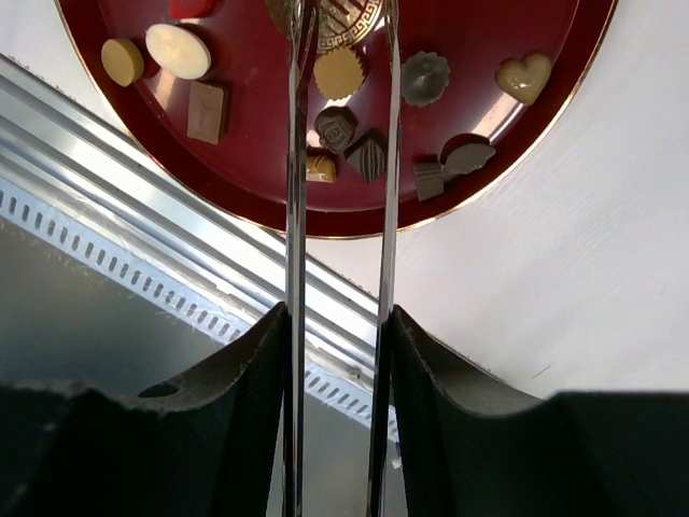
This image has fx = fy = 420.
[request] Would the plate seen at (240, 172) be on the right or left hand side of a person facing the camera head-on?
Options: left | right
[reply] right
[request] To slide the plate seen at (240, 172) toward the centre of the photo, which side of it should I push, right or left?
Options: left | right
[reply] left
